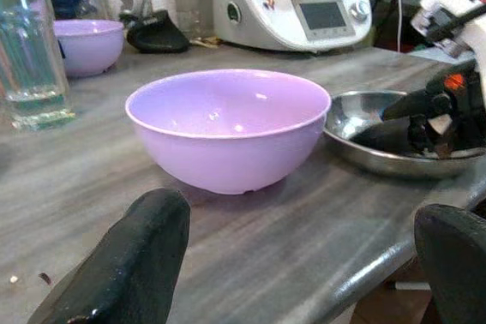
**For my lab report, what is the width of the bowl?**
approximately 12 cm

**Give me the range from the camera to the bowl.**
approximately 31 cm

